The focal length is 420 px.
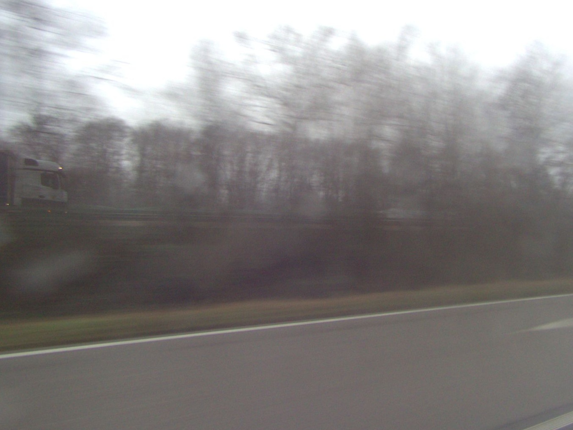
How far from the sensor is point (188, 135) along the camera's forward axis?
1185 cm

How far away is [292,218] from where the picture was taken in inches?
487

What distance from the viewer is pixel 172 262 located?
10354mm

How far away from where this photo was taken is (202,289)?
1239 centimetres

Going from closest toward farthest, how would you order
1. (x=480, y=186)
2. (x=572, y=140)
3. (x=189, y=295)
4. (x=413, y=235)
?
(x=189, y=295), (x=413, y=235), (x=480, y=186), (x=572, y=140)

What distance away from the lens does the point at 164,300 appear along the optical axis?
1012 centimetres

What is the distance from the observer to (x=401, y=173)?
15.5 m

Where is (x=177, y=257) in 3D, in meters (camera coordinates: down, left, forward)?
(1.01, 2.73, 10.37)

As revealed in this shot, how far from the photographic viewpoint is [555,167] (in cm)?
2342

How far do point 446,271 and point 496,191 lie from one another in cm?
548

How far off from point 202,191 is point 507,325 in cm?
785

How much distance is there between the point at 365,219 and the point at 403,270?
228 centimetres

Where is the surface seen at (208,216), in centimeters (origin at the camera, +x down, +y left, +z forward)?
(4, 218, 1156)

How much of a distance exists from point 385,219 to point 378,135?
9.44 ft

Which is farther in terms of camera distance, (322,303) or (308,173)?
(308,173)

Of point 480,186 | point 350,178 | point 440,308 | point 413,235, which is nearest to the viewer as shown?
point 440,308

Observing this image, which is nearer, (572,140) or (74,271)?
(74,271)

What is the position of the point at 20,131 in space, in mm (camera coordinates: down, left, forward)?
(-1901, 6328, 9839)

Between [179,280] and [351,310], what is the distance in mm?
4686

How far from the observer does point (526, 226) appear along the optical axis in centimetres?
1746

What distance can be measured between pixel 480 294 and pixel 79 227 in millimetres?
9244

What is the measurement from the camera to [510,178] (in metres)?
18.0

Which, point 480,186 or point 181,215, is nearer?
point 181,215
